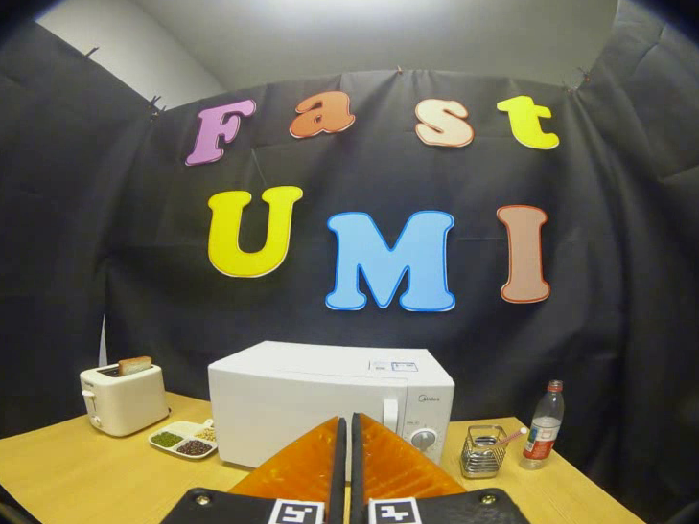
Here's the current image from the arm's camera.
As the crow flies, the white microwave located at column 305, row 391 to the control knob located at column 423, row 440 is 20 cm.
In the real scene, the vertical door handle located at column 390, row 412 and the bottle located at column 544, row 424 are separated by 30 cm, point to point.
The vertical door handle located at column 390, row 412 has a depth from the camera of 39 cm.
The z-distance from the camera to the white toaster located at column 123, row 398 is 50 cm.
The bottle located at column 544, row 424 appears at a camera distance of 40 cm.
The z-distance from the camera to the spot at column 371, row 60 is 192 cm.
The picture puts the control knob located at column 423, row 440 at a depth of 39 cm.
